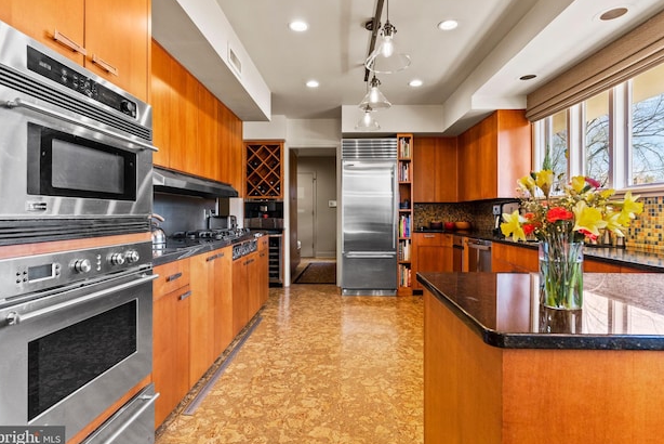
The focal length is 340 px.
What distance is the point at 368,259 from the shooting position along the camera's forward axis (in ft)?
15.7

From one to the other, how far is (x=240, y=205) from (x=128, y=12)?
11.4 ft

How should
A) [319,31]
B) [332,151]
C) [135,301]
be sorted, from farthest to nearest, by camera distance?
[332,151] → [319,31] → [135,301]

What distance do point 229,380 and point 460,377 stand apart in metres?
1.82

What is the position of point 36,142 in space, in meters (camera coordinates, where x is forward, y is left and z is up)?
(0.92, 0.80, 0.21)

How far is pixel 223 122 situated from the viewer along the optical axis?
3742mm

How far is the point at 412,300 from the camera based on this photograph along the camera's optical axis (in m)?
4.55

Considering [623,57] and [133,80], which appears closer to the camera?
[133,80]

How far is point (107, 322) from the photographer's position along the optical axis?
3.99 ft

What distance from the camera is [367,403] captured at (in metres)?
2.04

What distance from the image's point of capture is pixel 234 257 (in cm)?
287

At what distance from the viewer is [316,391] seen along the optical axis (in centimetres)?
218

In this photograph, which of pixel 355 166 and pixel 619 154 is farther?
pixel 355 166

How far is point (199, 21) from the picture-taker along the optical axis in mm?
2191

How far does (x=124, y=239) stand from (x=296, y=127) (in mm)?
4292

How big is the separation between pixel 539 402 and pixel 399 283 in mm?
4116

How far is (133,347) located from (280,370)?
1.32m

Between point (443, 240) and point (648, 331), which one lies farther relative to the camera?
point (443, 240)

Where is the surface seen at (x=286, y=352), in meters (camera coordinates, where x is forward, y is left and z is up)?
(2.79, 0.37, -1.07)

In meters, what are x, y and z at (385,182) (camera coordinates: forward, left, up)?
(4.73, -0.75, 0.55)

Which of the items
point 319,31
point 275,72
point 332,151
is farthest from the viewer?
point 332,151

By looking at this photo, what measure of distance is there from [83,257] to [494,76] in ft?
11.3

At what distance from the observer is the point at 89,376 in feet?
3.68
